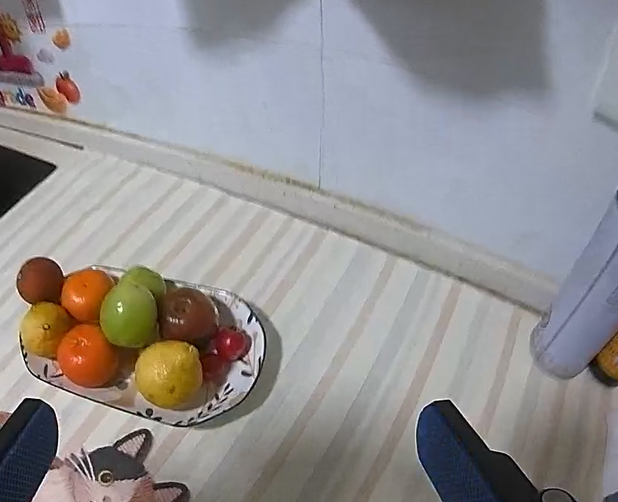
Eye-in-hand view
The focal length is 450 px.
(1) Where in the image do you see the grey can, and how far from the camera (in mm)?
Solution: (605, 283), 342 mm
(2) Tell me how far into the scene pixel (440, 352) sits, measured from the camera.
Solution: 462 mm
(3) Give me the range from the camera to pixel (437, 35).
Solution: 359 mm
